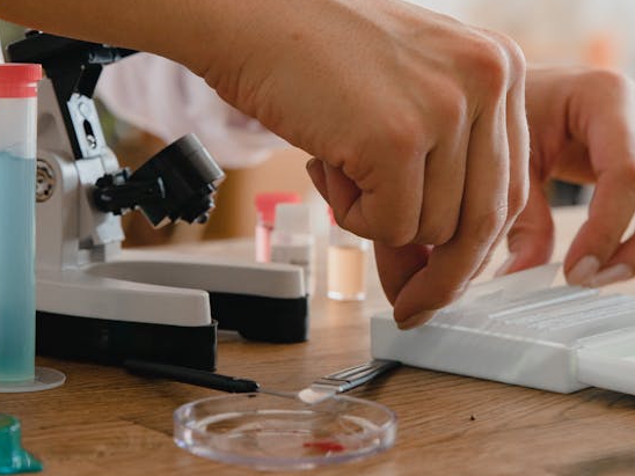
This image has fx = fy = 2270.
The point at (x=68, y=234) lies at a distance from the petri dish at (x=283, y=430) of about 13 centimetres.
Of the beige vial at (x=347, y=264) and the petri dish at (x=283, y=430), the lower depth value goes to the petri dish.
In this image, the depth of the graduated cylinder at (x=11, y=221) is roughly 74 centimetres.
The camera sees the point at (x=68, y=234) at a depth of 78 centimetres.
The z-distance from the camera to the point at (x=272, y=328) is 81 centimetres.
